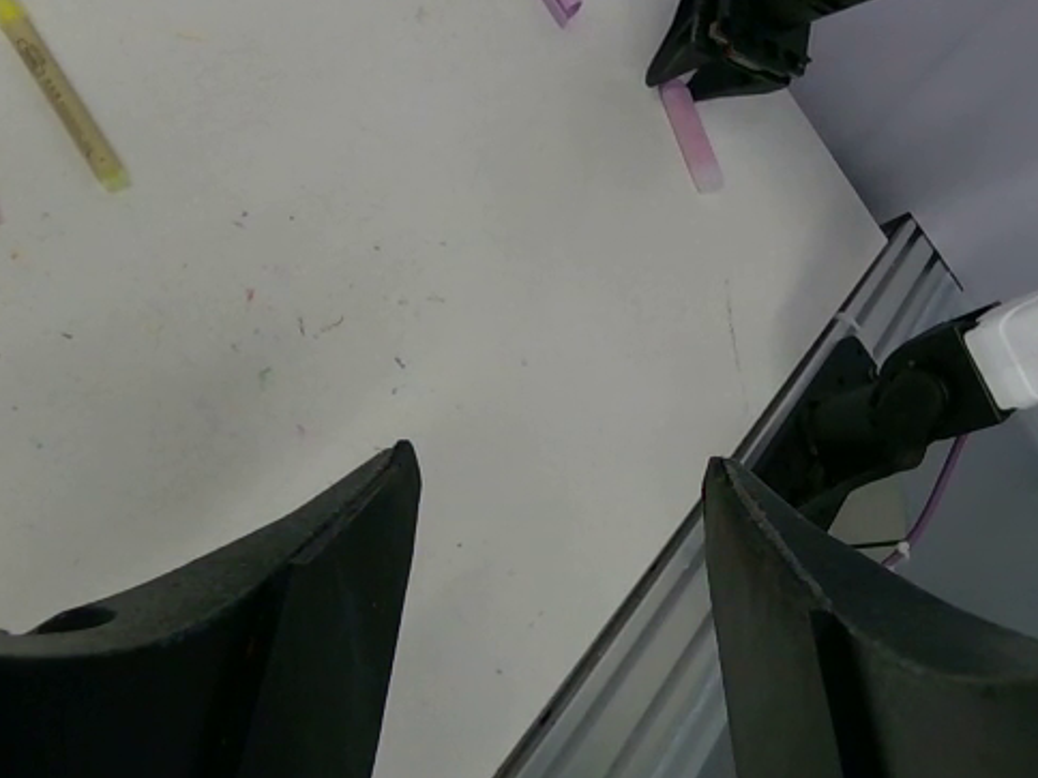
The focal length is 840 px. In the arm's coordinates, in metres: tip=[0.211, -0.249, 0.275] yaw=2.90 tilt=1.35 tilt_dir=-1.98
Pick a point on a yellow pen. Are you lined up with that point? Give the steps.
Yellow pen: at (9, 13)
Going straight down, the gripper lands at: (211, 618)
Offset right in the image ≈ -0.133 m
Offset up in the image ≈ 0.244 m
Image right, in the arm's axes = (cos(yaw), sin(yaw)) = (cos(2.90), sin(2.90)) = (-0.971, 0.239)
Image up, in the arm's axes = (-sin(yaw), cos(yaw)) = (-0.239, -0.971)
Move = offset right * image right + offset up * image up = -0.133 * (-0.971, 0.239) + 0.244 * (-0.239, -0.971) = (0.071, -0.269) m
Goal = tip + move = (0.211, -0.249) + (0.071, -0.269) = (0.282, -0.518) m
Length of the move = sqrt(0.071^2 + (-0.269)^2) = 0.278 m
Lined up (within 0.02 m)? 0.278 >= 0.02, so no
